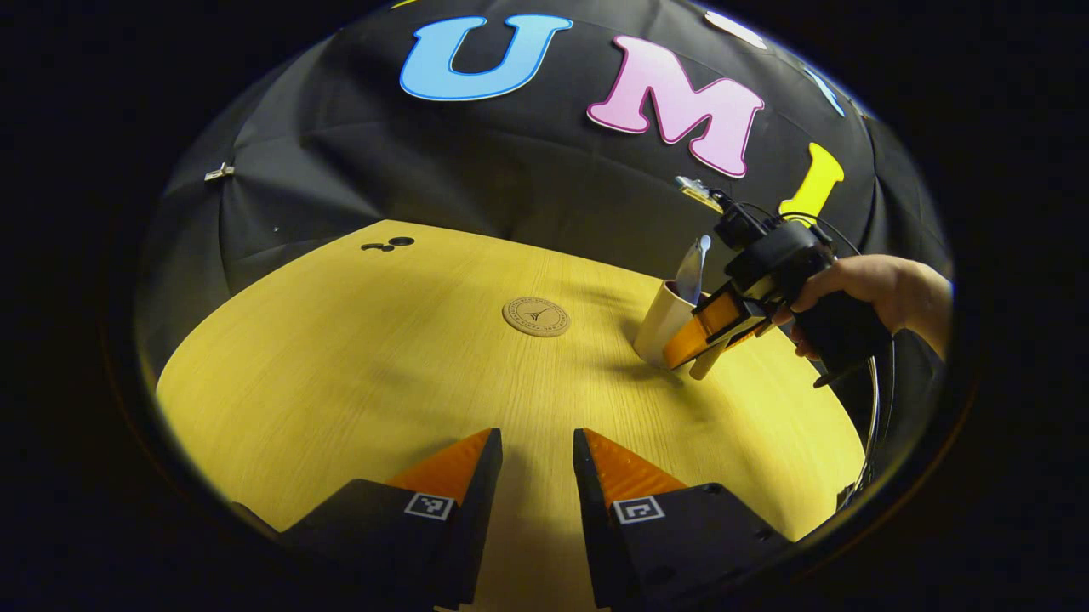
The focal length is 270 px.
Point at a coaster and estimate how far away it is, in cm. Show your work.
Position in the image: (535, 316)
Edges: (502, 310), (569, 323)
Size in the image = √((569 - 502)² + (323 - 310)²) = 68 px
True size ≈ 9.2 cm
Depth = focal length · true size / size in the image = 270 · 9.2 / 68 = 36.5 cm
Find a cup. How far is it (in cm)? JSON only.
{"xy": [664, 323], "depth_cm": 30.7}
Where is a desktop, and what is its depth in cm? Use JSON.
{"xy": [340, 365], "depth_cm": 20.2}
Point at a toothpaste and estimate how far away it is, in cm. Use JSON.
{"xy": [689, 274], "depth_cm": 30.1}
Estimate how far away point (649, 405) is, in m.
0.257
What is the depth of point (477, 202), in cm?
52.6
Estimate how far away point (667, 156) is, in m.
0.399
